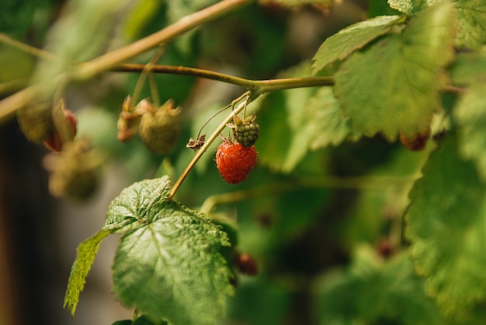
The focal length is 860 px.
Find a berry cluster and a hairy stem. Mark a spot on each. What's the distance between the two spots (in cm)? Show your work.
Berry cluster: pixel (150, 124), depth ≈ 35.2 cm
Hairy stem: pixel (230, 79), depth ≈ 31.7 cm
Gap across the image ≈ 3.7 cm
Depth gap = 35.2 − 31.7 = 3.5 cm
Distance = √(gap across the image² + depth gap²) = √(3.7² + 3.5²) = 5.1 cm
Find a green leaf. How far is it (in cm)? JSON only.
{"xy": [352, 40], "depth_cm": 30.9}
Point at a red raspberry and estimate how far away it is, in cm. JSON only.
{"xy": [234, 161], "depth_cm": 32.9}
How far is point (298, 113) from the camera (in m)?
0.46
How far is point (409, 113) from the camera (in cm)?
29.2
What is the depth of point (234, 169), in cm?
32.9
